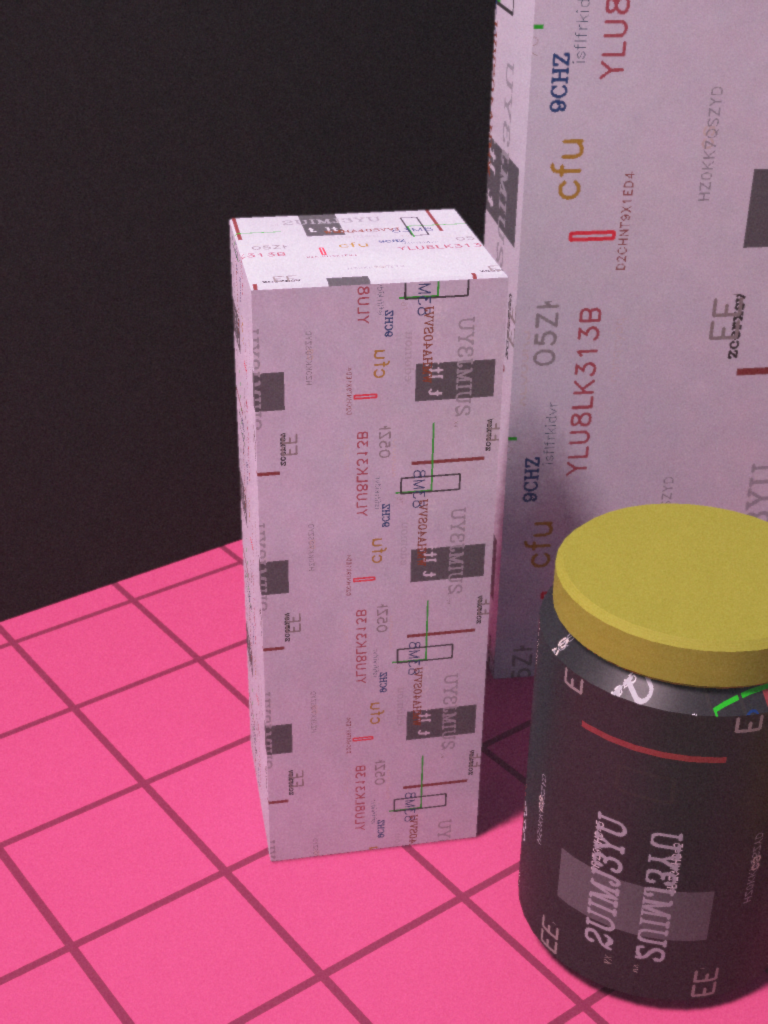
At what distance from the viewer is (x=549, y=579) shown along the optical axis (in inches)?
21.55

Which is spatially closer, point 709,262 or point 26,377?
point 709,262

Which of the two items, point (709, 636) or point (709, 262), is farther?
point (709, 262)

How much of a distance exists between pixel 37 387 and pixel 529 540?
0.680 ft

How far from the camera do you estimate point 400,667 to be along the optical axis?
0.444 metres

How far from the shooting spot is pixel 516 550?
0.539 m

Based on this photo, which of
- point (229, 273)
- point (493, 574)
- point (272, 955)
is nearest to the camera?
point (272, 955)

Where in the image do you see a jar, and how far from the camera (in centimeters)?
(652, 753), 37.5 centimeters

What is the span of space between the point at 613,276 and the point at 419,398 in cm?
12.5

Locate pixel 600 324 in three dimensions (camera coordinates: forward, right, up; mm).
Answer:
(498, 77, 67)

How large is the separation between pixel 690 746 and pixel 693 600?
39 millimetres

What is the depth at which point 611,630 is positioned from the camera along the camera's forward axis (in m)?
0.370

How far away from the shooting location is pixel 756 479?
1.768ft

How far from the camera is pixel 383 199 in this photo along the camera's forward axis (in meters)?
0.636

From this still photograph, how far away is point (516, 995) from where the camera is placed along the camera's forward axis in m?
0.424

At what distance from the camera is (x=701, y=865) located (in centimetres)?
39.0

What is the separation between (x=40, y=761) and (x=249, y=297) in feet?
0.730

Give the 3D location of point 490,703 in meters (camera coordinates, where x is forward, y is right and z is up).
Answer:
(0.553, 0.042, -0.076)
